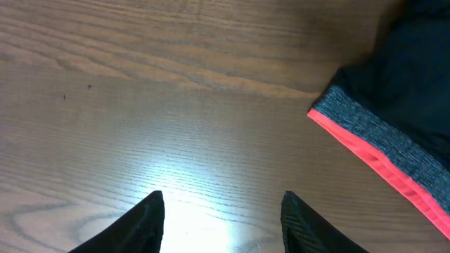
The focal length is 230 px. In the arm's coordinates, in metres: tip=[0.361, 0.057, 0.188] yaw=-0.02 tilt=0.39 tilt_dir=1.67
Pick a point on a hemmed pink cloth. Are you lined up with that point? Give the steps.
Hemmed pink cloth: pixel (363, 150)
Where the gripper would land: (231, 146)
Offset right in the image ≈ 0.160 m
Offset up in the image ≈ -0.002 m
Image right, in the arm's axes = (cos(yaw), sin(yaw)) = (cos(-0.02), sin(-0.02)) = (1.000, -0.020)
Image up, in the arm's axes = (-sin(yaw), cos(yaw)) = (0.020, 1.000)
Move = offset right · image right + offset up · image up = 0.160 · (1.000, -0.020) + (-0.002) · (0.020, 1.000) = (0.160, -0.005) m
Target = tip + move = (0.361, 0.057) + (0.160, -0.005) = (0.521, 0.052) m
Length of the move = √(0.160² + (-0.005)²) = 0.160 m
Lined up (within 0.02 m)? 0.160 ≥ 0.02, so no
